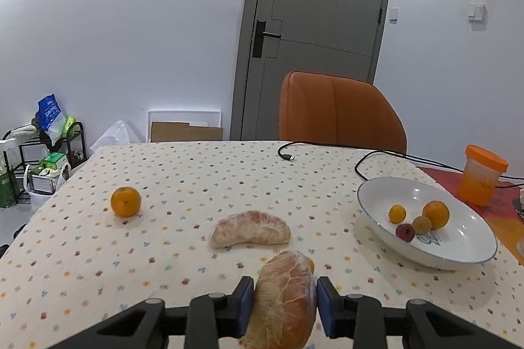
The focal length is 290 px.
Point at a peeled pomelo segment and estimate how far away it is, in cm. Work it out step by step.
Position in the image: (282, 320)
Opposite edges: (253, 299), (315, 315)
Size in the image = √((315 - 253)² + (315 - 299)²) = 64 px
Physical size ≈ 2.8 cm
Depth = focal length × physical size / size in the image = 290 × 2.8 / 64 = 12.7 cm
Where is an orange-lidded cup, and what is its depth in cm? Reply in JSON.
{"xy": [484, 166], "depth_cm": 46.9}
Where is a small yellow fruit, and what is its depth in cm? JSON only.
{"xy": [398, 212], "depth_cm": 36.8}
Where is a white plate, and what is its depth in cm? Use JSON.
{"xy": [467, 242], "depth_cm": 35.0}
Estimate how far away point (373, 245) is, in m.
0.333
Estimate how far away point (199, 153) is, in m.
0.508
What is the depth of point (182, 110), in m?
1.606
